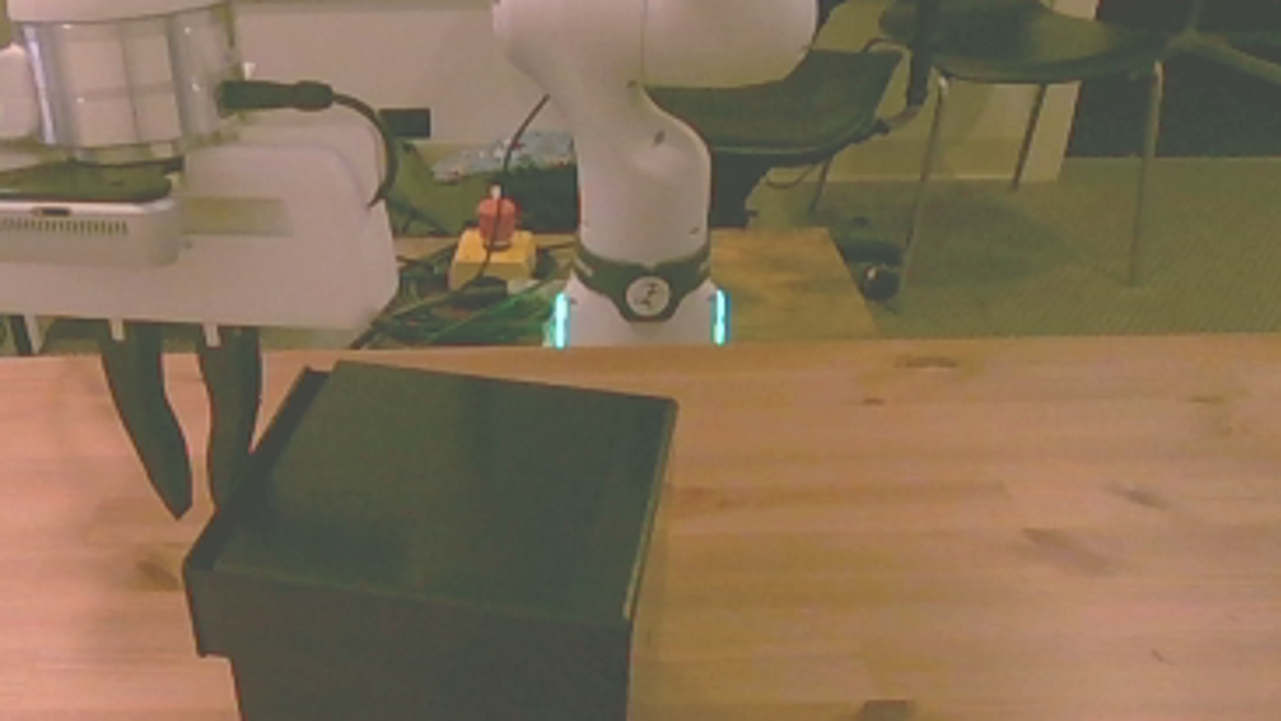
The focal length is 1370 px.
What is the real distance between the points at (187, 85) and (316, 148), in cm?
5.4
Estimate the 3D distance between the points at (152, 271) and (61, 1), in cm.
11.2
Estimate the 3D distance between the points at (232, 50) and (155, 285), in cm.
10.0
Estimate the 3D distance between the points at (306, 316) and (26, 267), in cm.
12.9
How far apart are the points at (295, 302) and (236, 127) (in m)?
0.072
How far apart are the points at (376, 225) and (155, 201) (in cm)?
9.0
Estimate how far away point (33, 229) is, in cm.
56.9
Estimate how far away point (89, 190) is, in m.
0.555
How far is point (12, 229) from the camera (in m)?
0.573
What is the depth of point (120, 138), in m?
0.511
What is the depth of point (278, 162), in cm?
51.9
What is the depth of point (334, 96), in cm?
51.6
